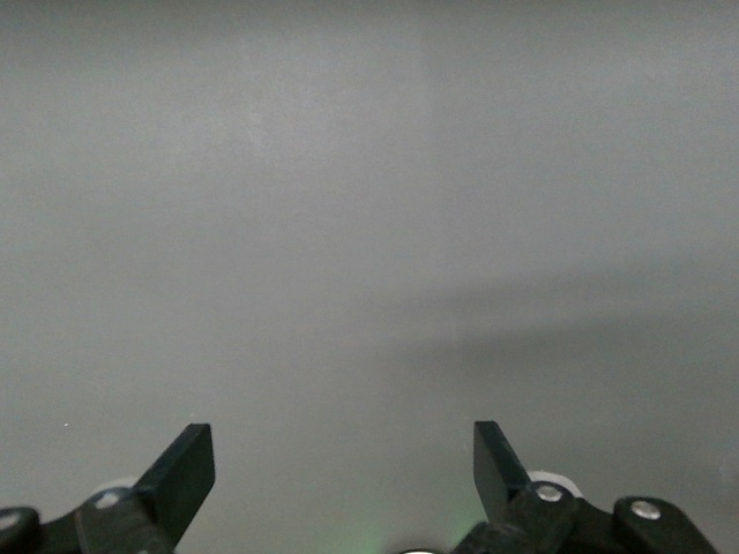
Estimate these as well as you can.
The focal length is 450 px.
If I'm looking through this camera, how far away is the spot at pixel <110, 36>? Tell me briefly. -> The camera is 0.531 m from the spot at pixel <110, 36>.
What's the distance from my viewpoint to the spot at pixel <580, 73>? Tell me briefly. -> Its depth is about 0.524 m.
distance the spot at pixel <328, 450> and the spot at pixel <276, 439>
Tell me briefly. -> roughly 0.075 m
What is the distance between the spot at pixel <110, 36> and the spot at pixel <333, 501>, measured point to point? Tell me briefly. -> Around 0.677 m.
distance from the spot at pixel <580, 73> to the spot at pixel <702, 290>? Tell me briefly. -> Somewhere around 0.318 m.
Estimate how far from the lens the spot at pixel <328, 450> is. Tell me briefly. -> 0.634 m, roughly.
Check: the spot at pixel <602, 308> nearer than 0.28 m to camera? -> no
